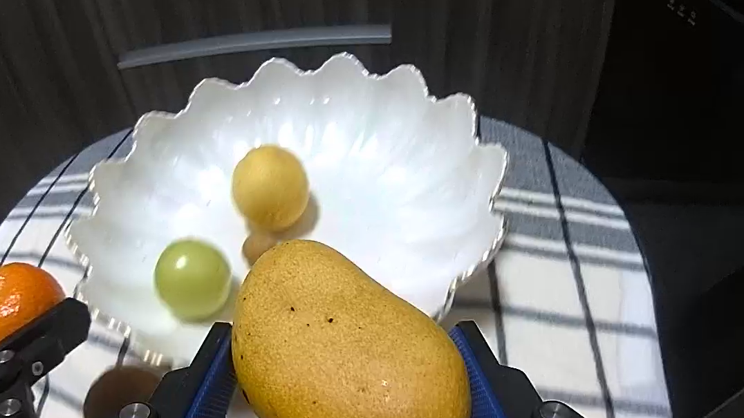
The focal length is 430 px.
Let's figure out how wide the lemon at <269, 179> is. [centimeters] 5.6 cm
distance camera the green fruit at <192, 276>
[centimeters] 23.0 cm
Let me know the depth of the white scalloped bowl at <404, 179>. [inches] 12.6 in
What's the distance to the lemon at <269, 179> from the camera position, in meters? 0.270 m
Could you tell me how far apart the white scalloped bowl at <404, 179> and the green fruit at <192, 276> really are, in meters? 0.171 m
